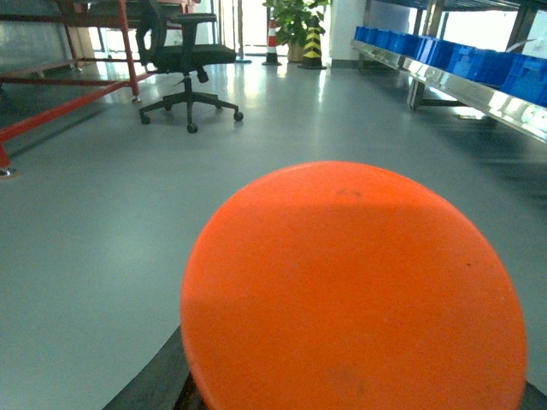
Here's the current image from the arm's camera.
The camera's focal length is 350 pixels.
depth at the capacitor located at x=355, y=290:
69 mm
estimated depth of the spot at pixel x=377, y=313:
67 mm
the spot at pixel x=144, y=33 distance from viewpoint:
2012 mm
the spot at pixel x=292, y=213 z-depth:
75 mm
camera-to-spot at pixel x=482, y=65 distance:
1600 mm
measured distance the spot at pixel x=293, y=199 to the capacitor located at x=355, y=290:
23 mm
the spot at pixel x=377, y=313 to the spot at pixel x=292, y=213 dist:
27 mm
the spot at pixel x=436, y=59 distance from lens:
2041 mm
